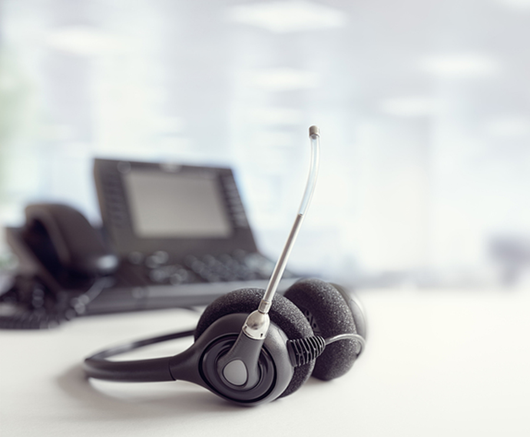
Operator: Determine the physical width of the foam ear cushion located at (276, 315).
Robot: 5.4 cm
Operator: how big is the phone display screen lengthwise
Robot: 10.4 cm
Operator: How long would the metal microphone arm be if I held it up to a ruler?
Robot: 11.0 cm
Operator: Please estimate the real-world length of the phone keypad, taking its longest visible dimension.
Robot: 14.9 cm
